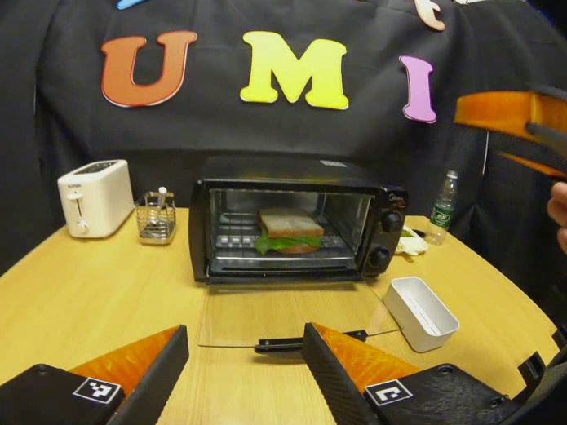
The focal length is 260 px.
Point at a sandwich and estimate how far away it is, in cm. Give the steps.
Position in the image: (292, 234)
Edge pixels: (261, 231), (323, 231)
Apparent size = 323 − 261 = 62 px
Physical size ≈ 11.2 cm
Depth = focal length × physical size / apparent size = 260 × 11.2 / 62 = 47.0 cm
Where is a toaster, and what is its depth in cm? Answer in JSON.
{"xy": [96, 199], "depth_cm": 49.5}
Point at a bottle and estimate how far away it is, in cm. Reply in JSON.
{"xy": [445, 201], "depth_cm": 52.8}
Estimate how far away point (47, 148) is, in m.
0.677
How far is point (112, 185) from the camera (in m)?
0.554
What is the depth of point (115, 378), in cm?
7.7
